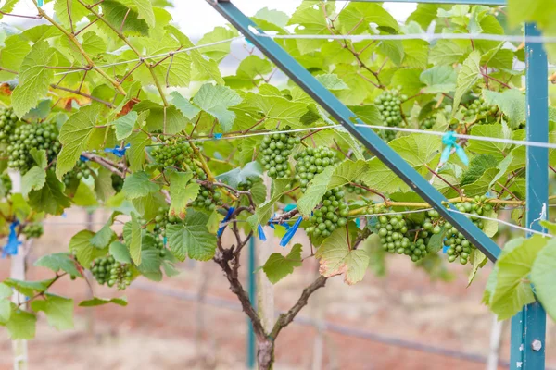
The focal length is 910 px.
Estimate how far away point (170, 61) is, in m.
1.847
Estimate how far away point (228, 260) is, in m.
2.058
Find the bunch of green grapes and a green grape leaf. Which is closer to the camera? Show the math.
Bunch of green grapes: at (406, 232), depth ≈ 183.8 cm
Green grape leaf: at (515, 277), depth ≈ 143.9 cm
Depths: 143.9 < 183.8
Answer: green grape leaf
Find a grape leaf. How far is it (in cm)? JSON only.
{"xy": [33, 78], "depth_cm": 187.1}
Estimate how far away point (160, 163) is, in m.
1.865
